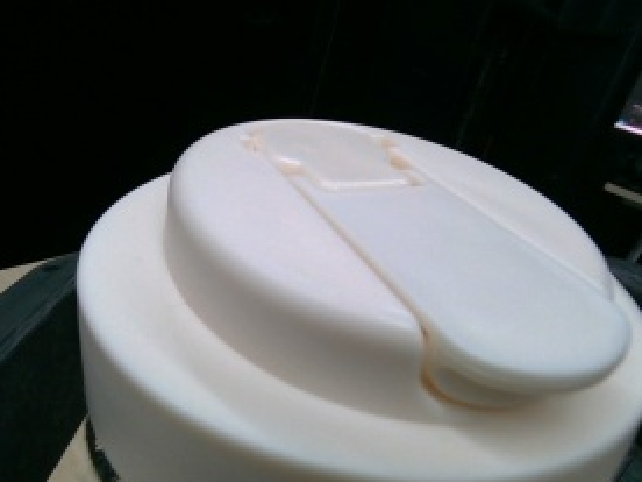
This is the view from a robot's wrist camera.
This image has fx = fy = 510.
> Checking: how far is the spot at pixel 73,243 from the spot at pixel 73,399, in feet? Round it.
Approx. 4 ft
> Estimate the distance that separates the spot at pixel 605,19 and the spot at pixel 552,180. Use feet. Round it.
Approx. 2 ft
> distance from camera to the spot at pixel 94,469, in feet? Round it.
Approx. 1 ft
> Of the two, the spot at pixel 531,110 and the spot at pixel 73,399, which is closest to the camera?
The spot at pixel 73,399
> Find the depth of the spot at pixel 73,243. Use feet. Round it.
Approx. 4 ft
> Estimate the distance between the camera and the spot at pixel 552,180. Use feet. Round it.
Approx. 5 ft
